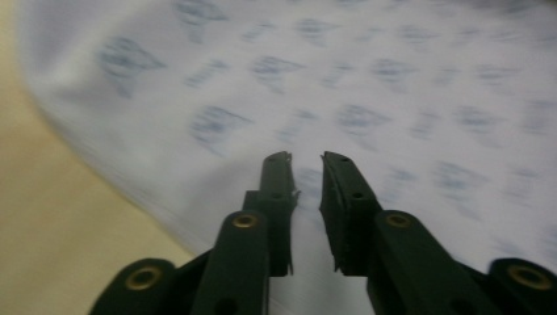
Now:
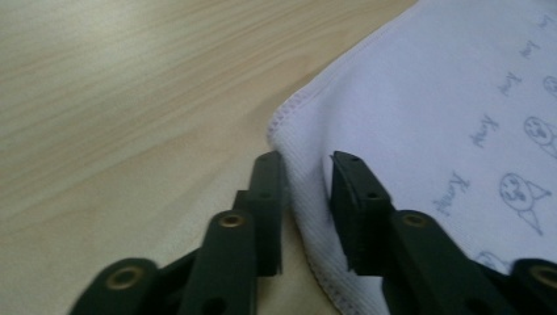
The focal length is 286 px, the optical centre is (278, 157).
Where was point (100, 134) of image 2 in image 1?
out of view
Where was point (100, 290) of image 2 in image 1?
on the gripper
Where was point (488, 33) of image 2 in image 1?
out of view
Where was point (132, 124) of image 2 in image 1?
out of view
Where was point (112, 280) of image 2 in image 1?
on the gripper
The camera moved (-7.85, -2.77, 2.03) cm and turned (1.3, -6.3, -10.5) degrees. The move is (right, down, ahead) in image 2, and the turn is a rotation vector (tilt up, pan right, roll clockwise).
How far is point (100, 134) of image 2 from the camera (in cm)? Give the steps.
In image 1: out of view, so can't triangulate
Depth ≈ 12.4 cm
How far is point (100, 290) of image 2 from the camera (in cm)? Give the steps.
In image 1: it moves with the camera, so can't triangulate
Depth ≈ 5.3 cm
